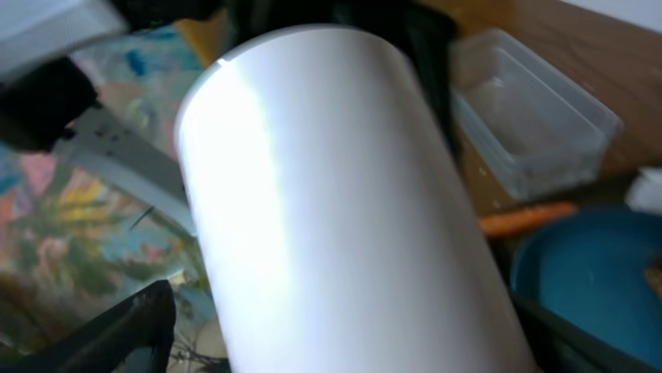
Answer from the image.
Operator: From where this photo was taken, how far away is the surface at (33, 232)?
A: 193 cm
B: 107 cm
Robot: B: 107 cm
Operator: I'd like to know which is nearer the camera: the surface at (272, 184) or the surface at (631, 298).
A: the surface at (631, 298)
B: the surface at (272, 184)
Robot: B: the surface at (272, 184)
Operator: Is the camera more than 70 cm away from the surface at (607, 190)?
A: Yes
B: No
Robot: B: No
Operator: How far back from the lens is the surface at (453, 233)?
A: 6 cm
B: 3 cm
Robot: A: 6 cm
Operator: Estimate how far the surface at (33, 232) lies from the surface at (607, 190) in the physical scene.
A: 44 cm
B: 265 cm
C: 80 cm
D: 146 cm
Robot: D: 146 cm
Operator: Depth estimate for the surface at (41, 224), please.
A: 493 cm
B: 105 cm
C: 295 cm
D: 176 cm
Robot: B: 105 cm
